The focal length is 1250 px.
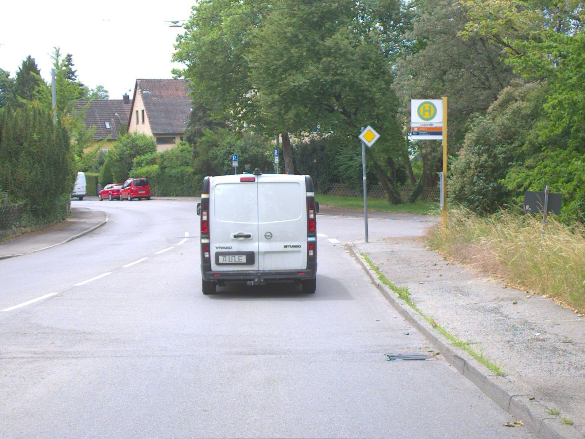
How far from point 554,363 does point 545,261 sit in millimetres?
7688

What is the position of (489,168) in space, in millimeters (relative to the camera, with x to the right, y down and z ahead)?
(4546, -1161, 28997)

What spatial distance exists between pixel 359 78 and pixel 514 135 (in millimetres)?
26672

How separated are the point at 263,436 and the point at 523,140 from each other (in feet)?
71.6

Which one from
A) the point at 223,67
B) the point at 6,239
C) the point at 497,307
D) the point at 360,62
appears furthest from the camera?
the point at 223,67

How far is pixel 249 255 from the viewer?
745 inches

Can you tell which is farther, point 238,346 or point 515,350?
point 238,346

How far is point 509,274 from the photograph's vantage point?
65.6 ft

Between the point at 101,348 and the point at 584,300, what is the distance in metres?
5.78

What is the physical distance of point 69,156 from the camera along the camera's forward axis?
4689 cm

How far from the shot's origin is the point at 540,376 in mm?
9714

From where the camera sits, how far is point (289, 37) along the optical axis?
5769 centimetres

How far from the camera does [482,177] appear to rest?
29351mm

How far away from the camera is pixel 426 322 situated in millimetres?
14784

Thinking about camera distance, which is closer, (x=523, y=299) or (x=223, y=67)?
(x=523, y=299)

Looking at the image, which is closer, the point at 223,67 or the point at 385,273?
the point at 385,273

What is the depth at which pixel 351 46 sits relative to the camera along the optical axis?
55.8 meters

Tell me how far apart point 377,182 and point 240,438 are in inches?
2469

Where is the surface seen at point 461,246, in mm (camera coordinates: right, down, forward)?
(3531, 552, 26227)

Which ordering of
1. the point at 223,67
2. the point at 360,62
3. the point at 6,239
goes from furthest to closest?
the point at 223,67, the point at 360,62, the point at 6,239

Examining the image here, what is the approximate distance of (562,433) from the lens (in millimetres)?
7654

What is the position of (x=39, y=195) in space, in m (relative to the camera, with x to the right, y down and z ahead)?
(-9.15, -0.85, 45.19)

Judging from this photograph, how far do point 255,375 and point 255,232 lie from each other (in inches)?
314
